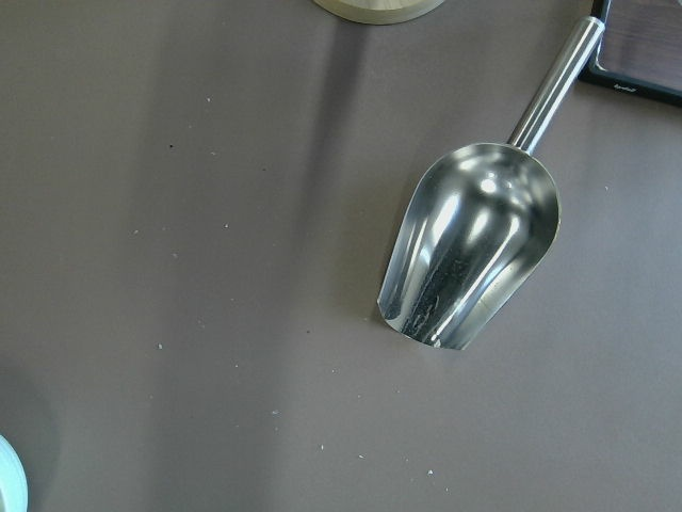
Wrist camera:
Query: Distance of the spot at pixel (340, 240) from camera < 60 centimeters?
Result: Yes.
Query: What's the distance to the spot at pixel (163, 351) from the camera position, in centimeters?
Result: 35.6 centimeters.
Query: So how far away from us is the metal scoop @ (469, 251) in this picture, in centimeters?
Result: 34.0 centimeters.
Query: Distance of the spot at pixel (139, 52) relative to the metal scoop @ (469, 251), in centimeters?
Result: 27.6 centimeters.
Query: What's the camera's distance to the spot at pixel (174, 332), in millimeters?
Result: 356 millimeters.
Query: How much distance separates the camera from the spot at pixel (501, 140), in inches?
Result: 14.3 inches.
